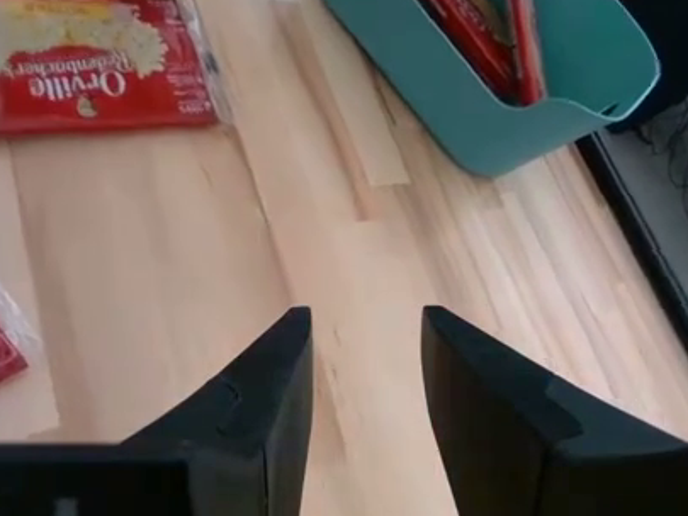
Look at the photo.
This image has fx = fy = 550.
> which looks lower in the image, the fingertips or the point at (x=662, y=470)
In the image, the point at (x=662, y=470) appears lower than the fingertips.
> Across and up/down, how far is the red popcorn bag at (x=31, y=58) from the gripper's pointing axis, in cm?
It's 17.1 centimeters to the left and 4.0 centimeters up.
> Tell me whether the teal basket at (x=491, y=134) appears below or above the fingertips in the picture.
In the picture, the teal basket at (x=491, y=134) is above the fingertips.
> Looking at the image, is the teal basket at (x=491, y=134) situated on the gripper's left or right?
Right for the teal basket at (x=491, y=134).
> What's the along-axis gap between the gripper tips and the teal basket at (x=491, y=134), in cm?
Roughly 32.4 centimeters ahead of the tips.
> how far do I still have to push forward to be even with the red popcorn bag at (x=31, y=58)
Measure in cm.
22.2 centimeters.
